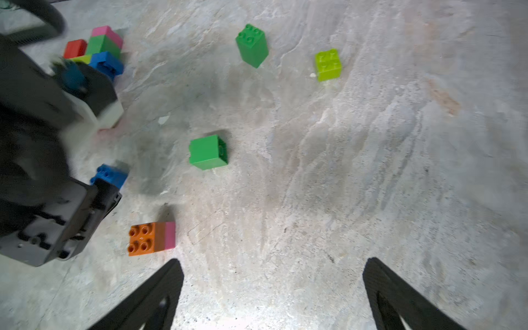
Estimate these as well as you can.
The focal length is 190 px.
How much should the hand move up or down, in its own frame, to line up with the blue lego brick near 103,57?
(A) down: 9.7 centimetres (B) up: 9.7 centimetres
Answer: B
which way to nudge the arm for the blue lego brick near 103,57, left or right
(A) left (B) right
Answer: A
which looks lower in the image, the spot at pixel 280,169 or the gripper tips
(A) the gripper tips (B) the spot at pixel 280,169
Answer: A
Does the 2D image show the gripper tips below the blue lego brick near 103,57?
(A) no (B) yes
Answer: B
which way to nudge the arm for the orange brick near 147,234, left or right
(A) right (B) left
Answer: B
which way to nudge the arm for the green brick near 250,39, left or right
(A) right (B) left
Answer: B
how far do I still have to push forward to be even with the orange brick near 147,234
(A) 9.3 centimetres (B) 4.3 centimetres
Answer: A
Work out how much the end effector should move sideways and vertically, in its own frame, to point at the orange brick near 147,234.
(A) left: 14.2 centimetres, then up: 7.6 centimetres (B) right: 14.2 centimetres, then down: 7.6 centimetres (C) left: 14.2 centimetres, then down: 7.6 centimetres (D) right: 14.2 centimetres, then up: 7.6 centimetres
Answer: C
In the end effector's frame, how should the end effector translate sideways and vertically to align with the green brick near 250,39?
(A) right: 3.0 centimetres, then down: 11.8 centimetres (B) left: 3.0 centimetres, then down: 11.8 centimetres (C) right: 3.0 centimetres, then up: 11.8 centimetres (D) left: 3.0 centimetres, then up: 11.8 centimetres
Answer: D
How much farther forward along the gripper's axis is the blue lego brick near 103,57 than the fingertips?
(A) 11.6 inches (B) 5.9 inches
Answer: A
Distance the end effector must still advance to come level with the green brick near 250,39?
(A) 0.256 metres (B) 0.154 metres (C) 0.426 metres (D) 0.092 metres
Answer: A
